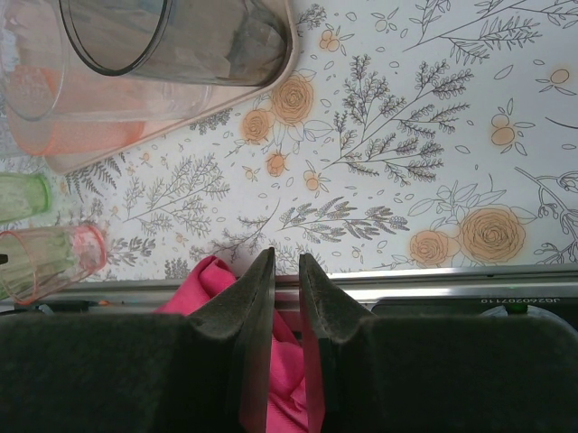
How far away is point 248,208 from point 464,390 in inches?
12.06

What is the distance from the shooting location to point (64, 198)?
1.558ft

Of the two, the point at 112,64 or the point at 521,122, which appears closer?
the point at 112,64

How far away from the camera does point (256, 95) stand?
0.30 metres

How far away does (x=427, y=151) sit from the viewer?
24.9 cm

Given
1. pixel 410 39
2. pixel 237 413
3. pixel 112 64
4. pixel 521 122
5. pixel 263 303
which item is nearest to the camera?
pixel 237 413

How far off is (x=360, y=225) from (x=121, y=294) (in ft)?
1.09

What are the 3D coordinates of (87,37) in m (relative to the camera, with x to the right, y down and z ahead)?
(-0.115, -0.100, 0.198)

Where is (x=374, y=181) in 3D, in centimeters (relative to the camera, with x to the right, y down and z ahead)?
(6.4, -2.5, 27.1)

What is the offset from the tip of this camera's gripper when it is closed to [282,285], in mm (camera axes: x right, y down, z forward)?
(-6, 46, 180)

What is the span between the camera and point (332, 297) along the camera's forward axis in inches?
3.74

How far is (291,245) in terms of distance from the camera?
31.6 cm

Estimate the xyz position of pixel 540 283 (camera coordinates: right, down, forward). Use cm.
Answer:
(16.3, 4.5, 22.9)

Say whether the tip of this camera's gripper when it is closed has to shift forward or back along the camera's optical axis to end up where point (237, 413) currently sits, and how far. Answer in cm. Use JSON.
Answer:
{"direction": "back", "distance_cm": 8.3}

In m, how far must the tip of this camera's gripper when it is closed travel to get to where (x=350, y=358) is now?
0.10

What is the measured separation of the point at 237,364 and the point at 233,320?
0.99 inches

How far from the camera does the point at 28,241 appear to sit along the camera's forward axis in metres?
0.37

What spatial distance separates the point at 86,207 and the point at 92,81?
28.6 cm

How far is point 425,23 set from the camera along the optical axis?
23.6 centimetres

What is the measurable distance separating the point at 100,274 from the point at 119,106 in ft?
0.97

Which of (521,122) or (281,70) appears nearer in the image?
(521,122)

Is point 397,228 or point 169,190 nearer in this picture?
point 397,228

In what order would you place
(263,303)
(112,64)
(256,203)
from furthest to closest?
(256,203), (112,64), (263,303)

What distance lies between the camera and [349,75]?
0.27 m

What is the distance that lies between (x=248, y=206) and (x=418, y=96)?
17.1 cm

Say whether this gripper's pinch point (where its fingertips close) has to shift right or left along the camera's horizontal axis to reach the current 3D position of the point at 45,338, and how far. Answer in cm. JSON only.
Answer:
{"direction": "left", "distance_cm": 2.2}

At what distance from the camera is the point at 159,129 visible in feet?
1.19
